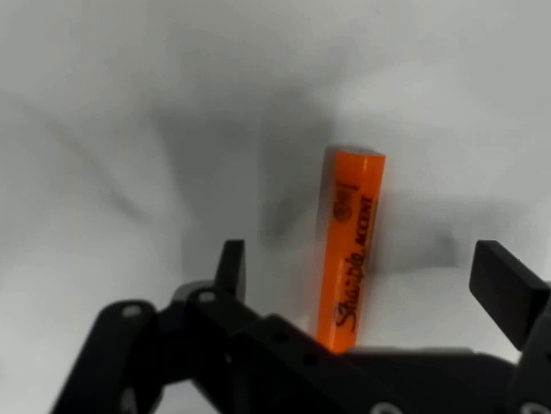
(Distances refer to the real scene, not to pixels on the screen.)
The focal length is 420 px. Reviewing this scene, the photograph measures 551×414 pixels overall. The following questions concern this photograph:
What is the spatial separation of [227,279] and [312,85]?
79 millimetres

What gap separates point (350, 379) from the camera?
0.076 meters

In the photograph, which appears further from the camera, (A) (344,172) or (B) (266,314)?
(B) (266,314)

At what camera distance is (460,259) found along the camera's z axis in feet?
0.575

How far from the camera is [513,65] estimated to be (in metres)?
0.156

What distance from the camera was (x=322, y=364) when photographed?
0.083 metres

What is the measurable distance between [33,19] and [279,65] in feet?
0.292

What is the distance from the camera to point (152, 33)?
15.3 cm

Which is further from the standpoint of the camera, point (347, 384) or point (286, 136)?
point (286, 136)

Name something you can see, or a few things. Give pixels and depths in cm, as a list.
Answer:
- marker (348,242): 15.1 cm

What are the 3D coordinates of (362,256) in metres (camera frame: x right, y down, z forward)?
(0.032, 0.018, 0.153)

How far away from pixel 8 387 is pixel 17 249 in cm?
6.7

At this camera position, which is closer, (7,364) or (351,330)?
(351,330)

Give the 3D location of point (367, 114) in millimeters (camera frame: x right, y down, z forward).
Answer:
(35, -35, 160)

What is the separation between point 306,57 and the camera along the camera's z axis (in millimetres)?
155

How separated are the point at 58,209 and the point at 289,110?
0.326ft

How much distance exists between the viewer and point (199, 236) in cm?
17.2

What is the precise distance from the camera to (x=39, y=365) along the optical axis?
0.610 feet
